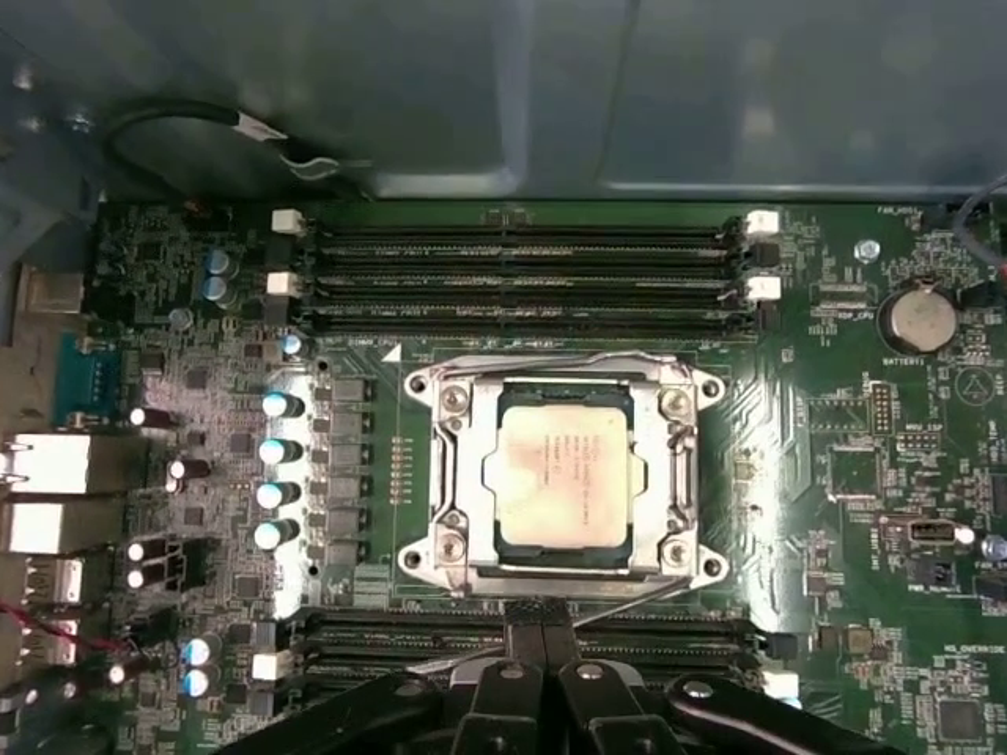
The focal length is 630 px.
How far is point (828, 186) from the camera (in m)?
0.20
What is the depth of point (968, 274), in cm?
20.1
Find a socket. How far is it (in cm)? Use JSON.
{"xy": [446, 472], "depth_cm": 19.6}
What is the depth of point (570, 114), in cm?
16.0
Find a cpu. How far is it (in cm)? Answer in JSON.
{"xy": [564, 475], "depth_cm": 19.1}
